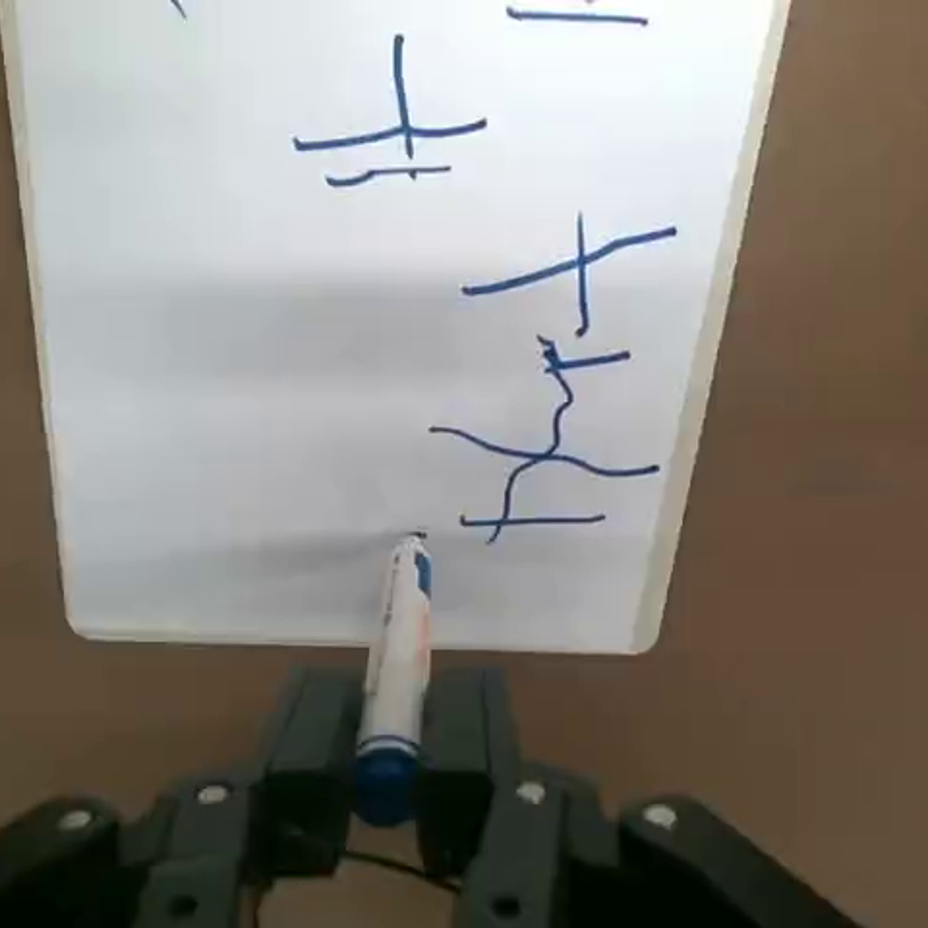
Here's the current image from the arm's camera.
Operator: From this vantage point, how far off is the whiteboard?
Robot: 23.5cm
